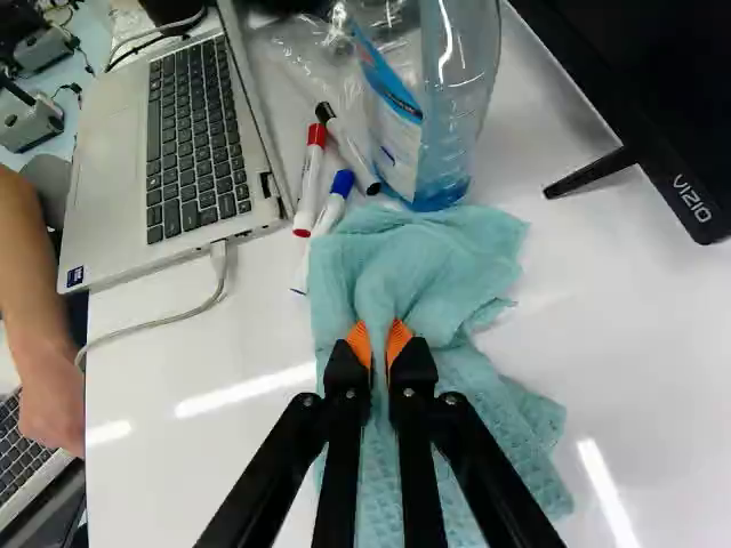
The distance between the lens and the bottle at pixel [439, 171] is 0.187 m.
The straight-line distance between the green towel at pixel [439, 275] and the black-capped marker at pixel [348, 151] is 0.148 m.
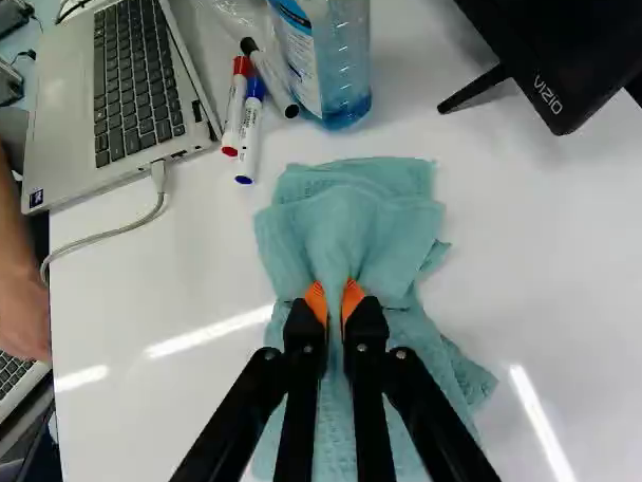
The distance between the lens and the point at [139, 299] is 0.231 m.
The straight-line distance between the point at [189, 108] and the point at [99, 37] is 0.207 m.
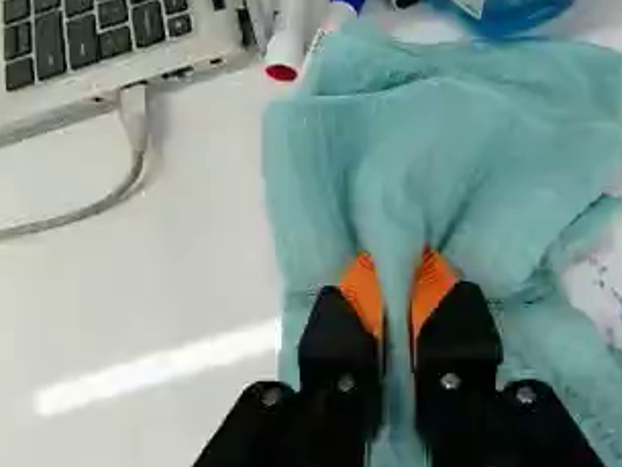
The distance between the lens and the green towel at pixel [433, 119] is 0.168 m.
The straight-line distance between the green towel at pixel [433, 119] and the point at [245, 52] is 0.121 m.
